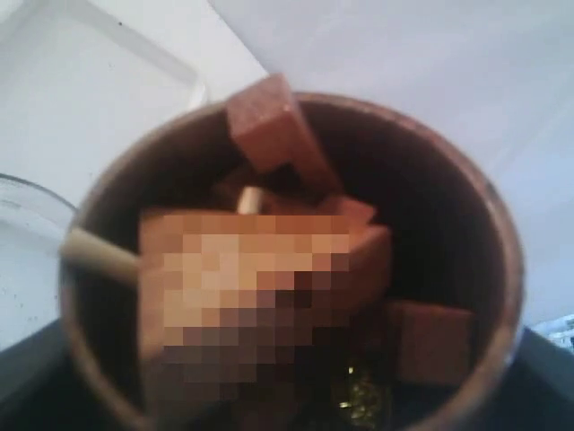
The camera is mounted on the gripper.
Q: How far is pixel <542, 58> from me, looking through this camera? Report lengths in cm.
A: 45.8 centimetres or so.
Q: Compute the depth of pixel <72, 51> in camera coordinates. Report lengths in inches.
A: Close to 15.9 inches.
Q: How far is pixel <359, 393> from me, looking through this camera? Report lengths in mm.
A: 64 millimetres, roughly.
